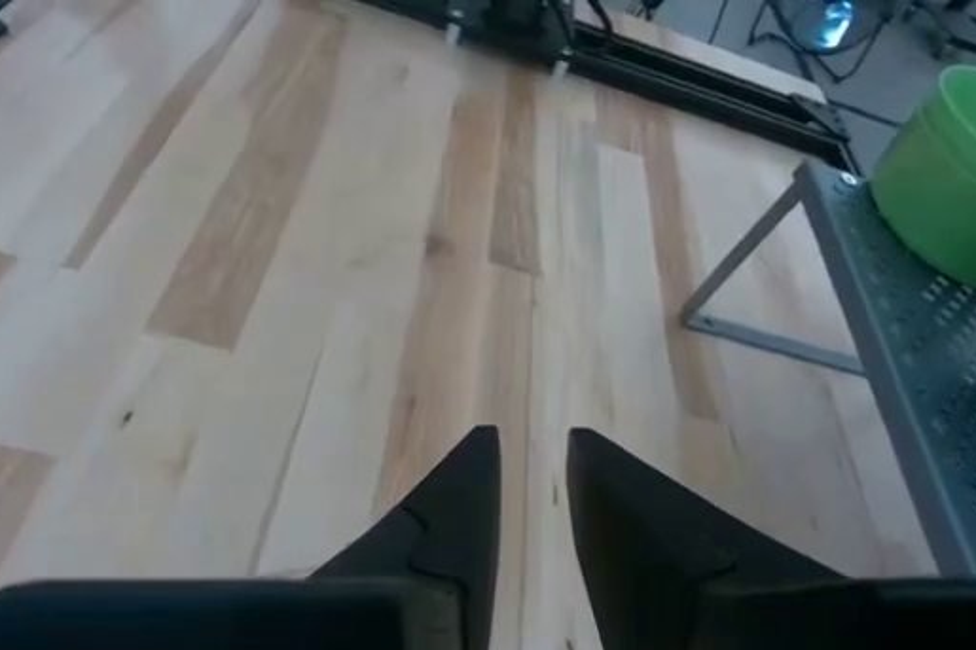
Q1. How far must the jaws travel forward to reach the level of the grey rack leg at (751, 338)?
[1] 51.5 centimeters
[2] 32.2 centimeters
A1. [2]

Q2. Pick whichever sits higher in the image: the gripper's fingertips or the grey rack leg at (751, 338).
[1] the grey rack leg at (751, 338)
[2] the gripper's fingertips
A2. [1]

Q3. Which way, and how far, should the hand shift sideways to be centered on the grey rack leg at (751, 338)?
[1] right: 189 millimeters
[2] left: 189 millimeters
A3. [1]

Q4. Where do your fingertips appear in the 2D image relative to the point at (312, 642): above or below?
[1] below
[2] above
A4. [2]

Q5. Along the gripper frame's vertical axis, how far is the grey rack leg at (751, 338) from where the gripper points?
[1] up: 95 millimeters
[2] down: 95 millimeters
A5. [2]

